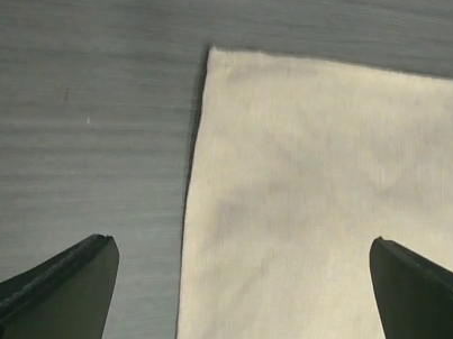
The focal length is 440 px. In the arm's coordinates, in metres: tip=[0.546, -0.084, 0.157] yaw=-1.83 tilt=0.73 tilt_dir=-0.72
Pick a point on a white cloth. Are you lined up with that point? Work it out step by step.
White cloth: at (323, 157)
Spot straight below the gripper: (162, 169)
Offset right in the image ≈ 0.110 m
Offset up in the image ≈ 0.001 m
Image right, in the arm's axes = (cos(yaw), sin(yaw)) = (cos(-1.83), sin(-1.83)) = (-0.256, -0.967)
Image up, in the arm's axes = (-sin(yaw), cos(yaw)) = (0.967, -0.256)
Move = offset right × image right + offset up × image up = 0.110 × (-0.256, -0.967) + 0.001 × (0.967, -0.256) = (-0.027, -0.107) m
Goal = tip + move = (0.546, -0.084) + (-0.027, -0.107) = (0.519, -0.191) m
Distance to move = √((-0.027)² + (-0.107)²) = 0.110 m
Lined up (within 0.02 m)? 0.110 ≥ 0.02, so no
